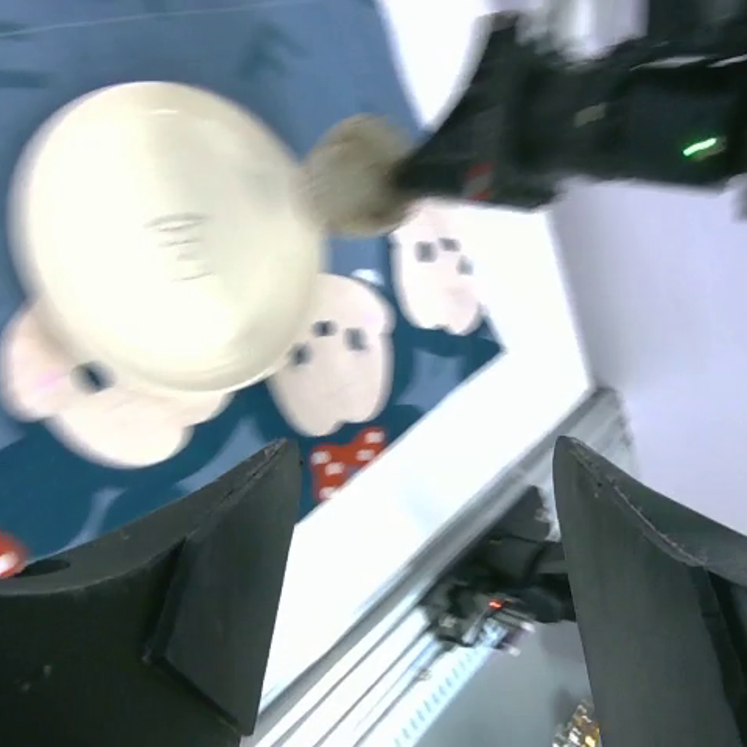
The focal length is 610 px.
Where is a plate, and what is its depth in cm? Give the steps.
Location: (168, 241)
Edge pixels: (167, 83), (167, 389)
Size in pixels = 389 − 83 = 306 px
Real size ≈ 19.3 cm
Distance from the camera = focal length × real size / size in pixels = 610 × 19.3 / 306 = 38.5 cm
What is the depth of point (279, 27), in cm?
46.1
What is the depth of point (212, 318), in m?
0.42
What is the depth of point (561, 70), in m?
0.31
